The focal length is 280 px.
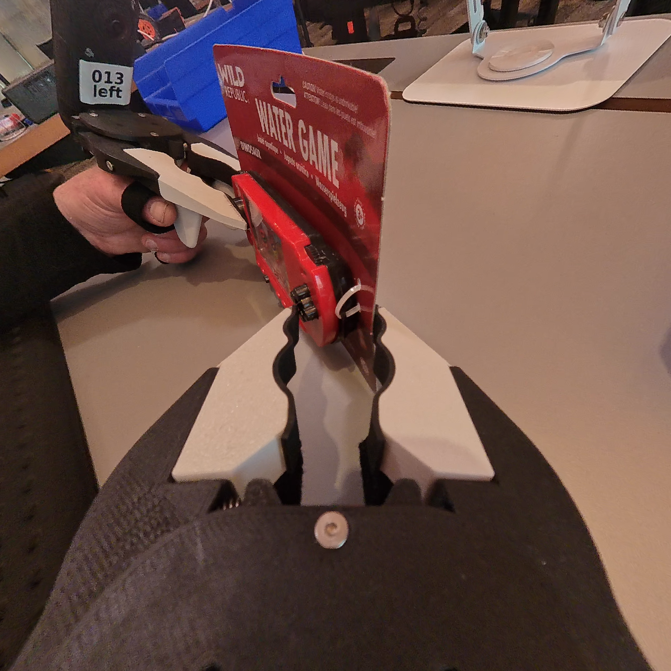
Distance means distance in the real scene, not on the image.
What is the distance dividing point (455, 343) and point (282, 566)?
0.531 ft

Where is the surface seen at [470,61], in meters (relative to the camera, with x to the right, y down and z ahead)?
(0.172, -0.349, 0.358)

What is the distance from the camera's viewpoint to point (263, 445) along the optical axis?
0.221 feet

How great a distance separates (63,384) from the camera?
262 mm

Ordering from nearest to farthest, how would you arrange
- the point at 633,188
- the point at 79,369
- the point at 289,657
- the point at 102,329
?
the point at 289,657
the point at 633,188
the point at 79,369
the point at 102,329

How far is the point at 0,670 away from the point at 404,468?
0.237m

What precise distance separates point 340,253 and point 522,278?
135 millimetres

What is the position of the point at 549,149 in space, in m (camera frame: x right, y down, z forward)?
(0.184, -0.160, 0.242)

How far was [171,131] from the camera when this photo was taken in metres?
0.241

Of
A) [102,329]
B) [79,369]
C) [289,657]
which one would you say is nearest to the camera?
[289,657]

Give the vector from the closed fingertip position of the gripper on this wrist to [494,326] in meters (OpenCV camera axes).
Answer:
(0.099, 0.009, 0.025)

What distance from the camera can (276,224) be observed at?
0.148m

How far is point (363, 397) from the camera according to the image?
0.179 metres

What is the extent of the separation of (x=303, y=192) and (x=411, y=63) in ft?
1.487

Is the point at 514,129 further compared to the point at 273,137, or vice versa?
the point at 514,129

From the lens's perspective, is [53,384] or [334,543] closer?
[334,543]

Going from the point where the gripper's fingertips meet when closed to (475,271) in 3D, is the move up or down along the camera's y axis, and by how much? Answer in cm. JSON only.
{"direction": "up", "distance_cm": 3.1}

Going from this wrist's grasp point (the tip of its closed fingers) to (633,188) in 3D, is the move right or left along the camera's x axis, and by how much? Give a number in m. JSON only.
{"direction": "right", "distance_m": 0.208}

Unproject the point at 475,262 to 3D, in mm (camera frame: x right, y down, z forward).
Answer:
(102, -53, 206)

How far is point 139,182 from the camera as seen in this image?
0.707ft

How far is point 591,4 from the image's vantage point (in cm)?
195.9

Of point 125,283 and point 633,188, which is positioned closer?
point 633,188

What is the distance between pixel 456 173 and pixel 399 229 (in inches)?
3.20

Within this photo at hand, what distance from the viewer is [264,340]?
0.344 feet

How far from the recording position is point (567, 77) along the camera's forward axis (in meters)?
0.281

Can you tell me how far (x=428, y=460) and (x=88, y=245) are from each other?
37.1 centimetres

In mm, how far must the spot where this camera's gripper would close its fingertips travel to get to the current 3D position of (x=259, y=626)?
127
